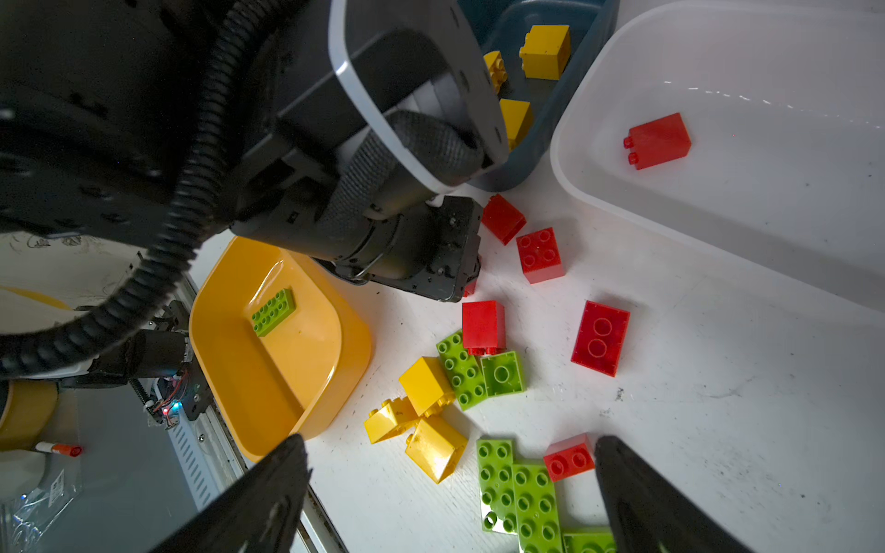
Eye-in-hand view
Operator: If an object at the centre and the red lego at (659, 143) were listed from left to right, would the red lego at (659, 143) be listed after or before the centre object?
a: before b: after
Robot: b
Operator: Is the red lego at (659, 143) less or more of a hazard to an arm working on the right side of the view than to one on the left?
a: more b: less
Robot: a
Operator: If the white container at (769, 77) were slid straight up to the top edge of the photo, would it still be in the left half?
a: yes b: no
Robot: b
